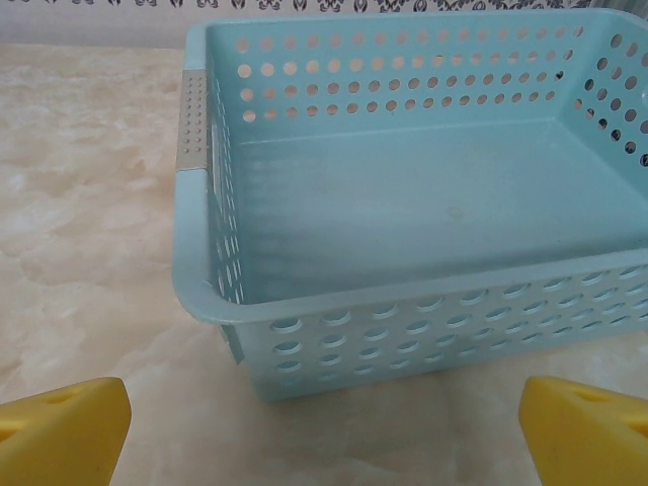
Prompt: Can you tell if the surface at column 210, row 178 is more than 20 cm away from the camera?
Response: No

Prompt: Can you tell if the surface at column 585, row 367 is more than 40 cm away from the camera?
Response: No

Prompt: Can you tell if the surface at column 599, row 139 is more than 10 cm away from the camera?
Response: Yes

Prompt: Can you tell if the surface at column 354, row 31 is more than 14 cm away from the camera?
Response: Yes

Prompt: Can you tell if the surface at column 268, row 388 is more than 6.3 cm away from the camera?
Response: Yes

